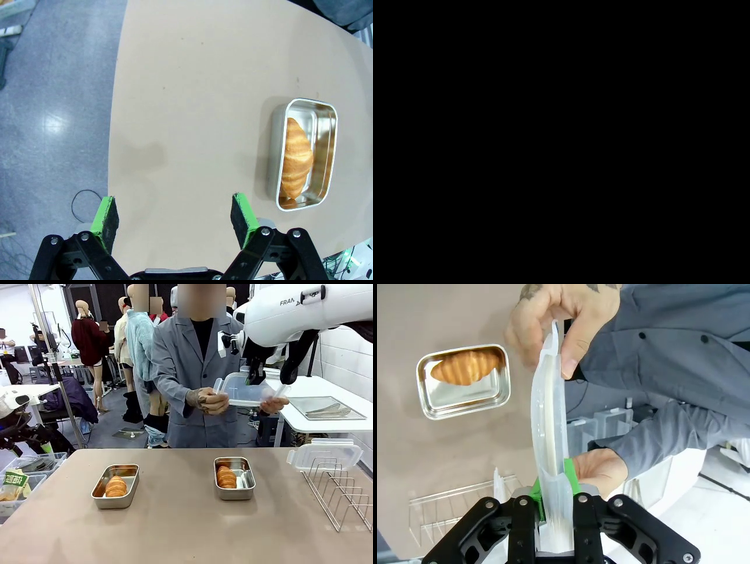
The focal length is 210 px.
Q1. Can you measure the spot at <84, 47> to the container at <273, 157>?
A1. It comes to 121.0 cm.

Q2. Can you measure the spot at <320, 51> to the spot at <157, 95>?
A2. It comes to 34.8 cm.

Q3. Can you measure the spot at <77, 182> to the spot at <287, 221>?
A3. It comes to 118.7 cm.

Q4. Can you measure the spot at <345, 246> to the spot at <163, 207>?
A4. It comes to 57.2 cm.

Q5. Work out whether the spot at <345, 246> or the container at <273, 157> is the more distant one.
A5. It's the spot at <345, 246>.

